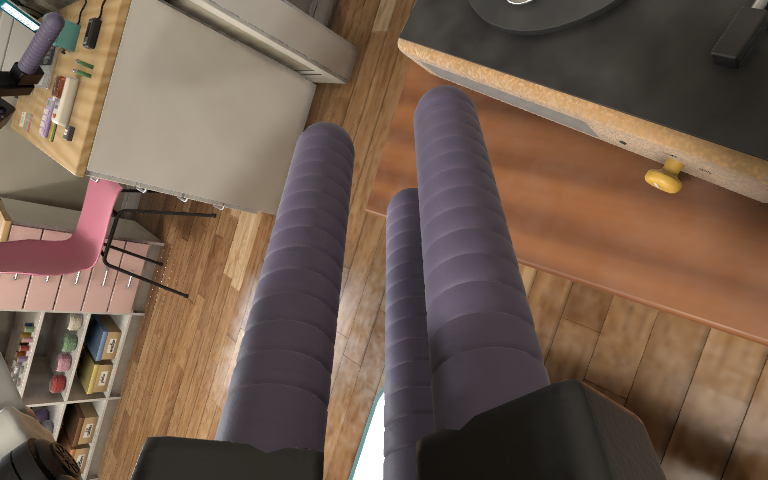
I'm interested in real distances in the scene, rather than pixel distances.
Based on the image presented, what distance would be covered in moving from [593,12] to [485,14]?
9.4 cm

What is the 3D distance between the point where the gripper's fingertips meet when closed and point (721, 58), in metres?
0.226

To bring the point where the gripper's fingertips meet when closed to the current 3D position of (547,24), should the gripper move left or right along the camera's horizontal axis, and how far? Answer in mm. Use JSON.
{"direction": "right", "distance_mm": 122}

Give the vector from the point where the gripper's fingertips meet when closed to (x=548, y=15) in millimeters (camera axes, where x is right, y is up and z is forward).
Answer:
(123, 143, 204)

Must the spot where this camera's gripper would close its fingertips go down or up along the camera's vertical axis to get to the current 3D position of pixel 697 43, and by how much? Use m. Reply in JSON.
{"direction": "up", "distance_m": 0.095}

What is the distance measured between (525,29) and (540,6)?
1.9cm

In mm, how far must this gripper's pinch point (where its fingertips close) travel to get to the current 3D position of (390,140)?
430

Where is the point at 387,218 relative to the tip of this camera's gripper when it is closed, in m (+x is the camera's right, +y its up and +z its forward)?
(-0.002, -0.022, 0.002)

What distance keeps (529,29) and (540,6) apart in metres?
0.018

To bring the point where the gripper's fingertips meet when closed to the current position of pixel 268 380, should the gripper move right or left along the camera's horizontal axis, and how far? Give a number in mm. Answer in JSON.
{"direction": "left", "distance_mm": 21}

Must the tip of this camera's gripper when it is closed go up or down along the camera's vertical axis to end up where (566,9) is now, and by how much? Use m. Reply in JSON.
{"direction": "up", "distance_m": 0.143}

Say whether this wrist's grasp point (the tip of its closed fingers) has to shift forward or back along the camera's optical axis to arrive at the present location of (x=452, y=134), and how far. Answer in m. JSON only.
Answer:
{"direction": "back", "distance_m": 0.038}

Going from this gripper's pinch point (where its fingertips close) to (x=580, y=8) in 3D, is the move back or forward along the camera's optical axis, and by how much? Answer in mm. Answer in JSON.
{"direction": "forward", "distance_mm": 188}

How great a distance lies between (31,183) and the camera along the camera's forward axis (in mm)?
2688

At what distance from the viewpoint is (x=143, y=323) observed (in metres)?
2.740

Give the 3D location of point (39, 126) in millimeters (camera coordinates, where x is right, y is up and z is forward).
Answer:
(-1490, 491, 1935)

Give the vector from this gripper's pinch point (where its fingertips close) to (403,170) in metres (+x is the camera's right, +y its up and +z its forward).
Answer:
(0.020, 0.055, 0.397)

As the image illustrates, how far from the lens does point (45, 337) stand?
115.28 inches

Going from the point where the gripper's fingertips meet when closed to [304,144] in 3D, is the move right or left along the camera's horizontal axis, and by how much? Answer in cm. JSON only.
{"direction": "left", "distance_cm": 2.4}

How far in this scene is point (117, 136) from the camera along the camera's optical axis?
1461mm
